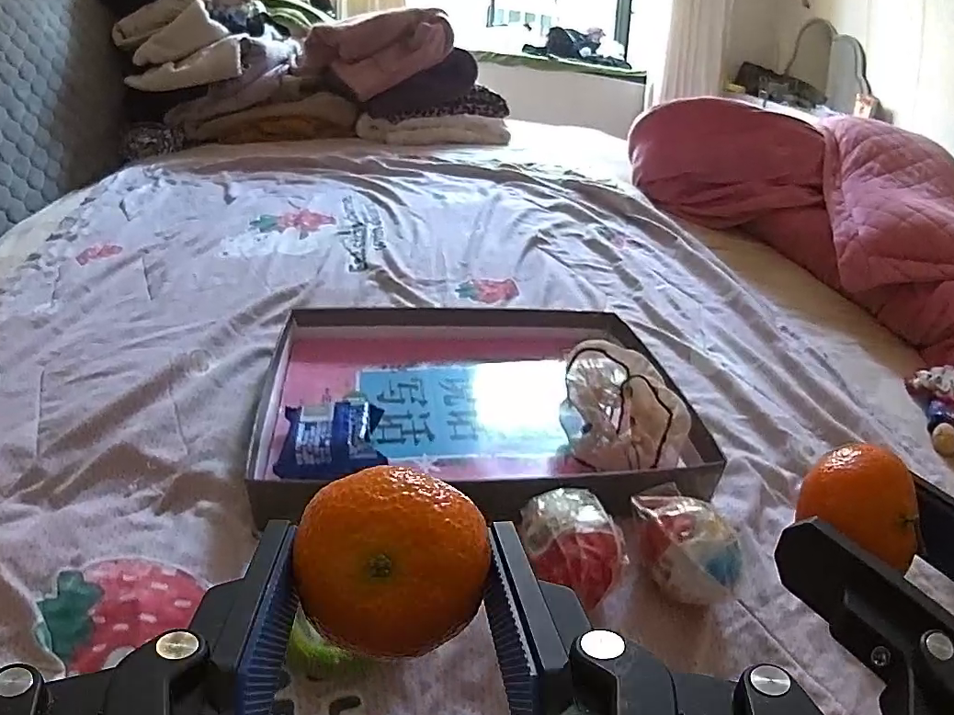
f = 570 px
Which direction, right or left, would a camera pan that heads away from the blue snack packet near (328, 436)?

Right.

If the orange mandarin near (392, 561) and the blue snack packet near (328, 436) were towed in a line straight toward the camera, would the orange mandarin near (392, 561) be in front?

Yes.

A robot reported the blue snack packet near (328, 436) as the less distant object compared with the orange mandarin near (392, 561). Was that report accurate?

No.

